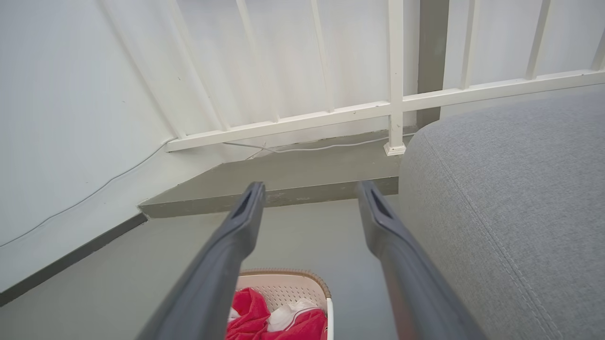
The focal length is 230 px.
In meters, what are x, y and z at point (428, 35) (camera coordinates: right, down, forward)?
(0.441, -0.467, 0.795)

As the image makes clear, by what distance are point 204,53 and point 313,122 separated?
53.4 centimetres

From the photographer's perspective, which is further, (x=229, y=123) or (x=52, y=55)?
(x=229, y=123)

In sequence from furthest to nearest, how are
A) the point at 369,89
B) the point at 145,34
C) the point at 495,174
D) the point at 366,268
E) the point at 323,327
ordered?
the point at 369,89, the point at 145,34, the point at 366,268, the point at 323,327, the point at 495,174

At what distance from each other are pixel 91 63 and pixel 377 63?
0.987 meters

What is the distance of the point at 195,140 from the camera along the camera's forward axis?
0.884m

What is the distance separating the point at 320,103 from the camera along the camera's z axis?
1.010 m

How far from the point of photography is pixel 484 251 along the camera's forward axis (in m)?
0.233

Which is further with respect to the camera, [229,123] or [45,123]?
[229,123]

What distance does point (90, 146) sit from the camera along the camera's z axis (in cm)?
76.7

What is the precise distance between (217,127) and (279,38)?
44.7 cm

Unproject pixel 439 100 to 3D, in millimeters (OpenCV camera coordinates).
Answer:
(425, -211, 711)

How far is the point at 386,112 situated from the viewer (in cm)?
75.3

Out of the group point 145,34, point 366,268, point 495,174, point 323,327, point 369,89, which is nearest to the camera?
point 495,174

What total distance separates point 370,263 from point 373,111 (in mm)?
464

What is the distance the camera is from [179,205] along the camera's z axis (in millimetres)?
897

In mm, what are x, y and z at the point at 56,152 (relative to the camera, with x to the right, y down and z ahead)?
(-801, -52, 717)

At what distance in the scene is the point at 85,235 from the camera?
843 mm

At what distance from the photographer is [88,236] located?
849 mm

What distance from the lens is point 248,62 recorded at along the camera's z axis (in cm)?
93.8

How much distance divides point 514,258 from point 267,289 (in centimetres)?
43.0

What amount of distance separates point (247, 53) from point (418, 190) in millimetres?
837
